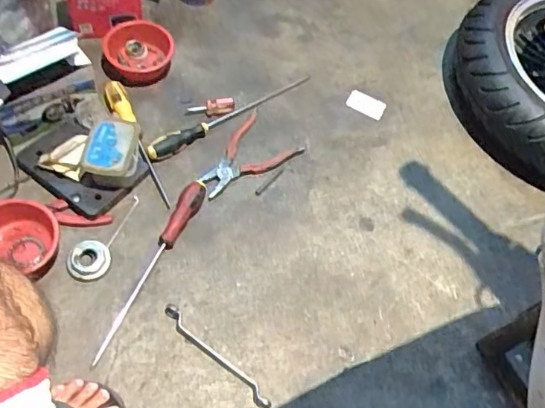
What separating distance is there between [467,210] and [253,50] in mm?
494

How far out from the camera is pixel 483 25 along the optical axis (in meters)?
1.019

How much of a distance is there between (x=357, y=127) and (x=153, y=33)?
1.329ft

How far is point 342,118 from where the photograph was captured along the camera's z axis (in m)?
1.010

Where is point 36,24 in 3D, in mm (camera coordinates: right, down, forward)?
(-382, -290, 899)

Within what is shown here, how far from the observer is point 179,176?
0.927 metres

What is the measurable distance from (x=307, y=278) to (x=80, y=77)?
48.1 centimetres

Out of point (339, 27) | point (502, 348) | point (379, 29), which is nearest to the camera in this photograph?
point (502, 348)

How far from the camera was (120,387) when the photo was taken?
2.416 ft

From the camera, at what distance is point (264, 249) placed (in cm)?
87.7

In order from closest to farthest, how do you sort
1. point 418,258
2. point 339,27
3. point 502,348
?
point 502,348, point 418,258, point 339,27

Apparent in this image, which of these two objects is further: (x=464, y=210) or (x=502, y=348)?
(x=464, y=210)

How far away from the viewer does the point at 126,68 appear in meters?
0.995

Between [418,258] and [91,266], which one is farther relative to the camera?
[418,258]

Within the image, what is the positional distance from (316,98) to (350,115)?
71mm

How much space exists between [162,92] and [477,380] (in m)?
0.697

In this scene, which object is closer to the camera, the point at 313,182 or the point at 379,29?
the point at 313,182

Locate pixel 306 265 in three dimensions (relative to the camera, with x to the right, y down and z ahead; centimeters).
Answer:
(5.3, 9.7, 87.5)

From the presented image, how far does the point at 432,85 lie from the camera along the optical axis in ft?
3.566

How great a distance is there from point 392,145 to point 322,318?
1.168 ft

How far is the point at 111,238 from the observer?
2.765ft

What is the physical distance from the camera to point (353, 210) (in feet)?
3.064

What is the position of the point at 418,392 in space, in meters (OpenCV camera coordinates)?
(0.208, 0.268, 0.791)
